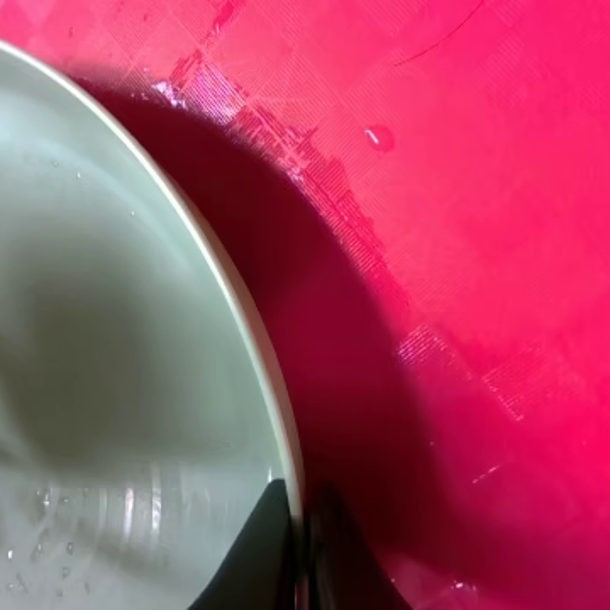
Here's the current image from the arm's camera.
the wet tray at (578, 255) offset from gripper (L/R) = Right by 4.1 centimeters
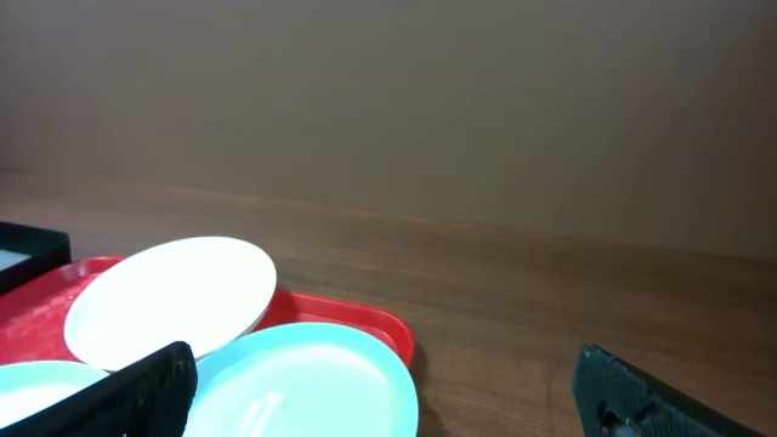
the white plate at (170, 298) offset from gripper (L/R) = Left by 22.3 centimeters
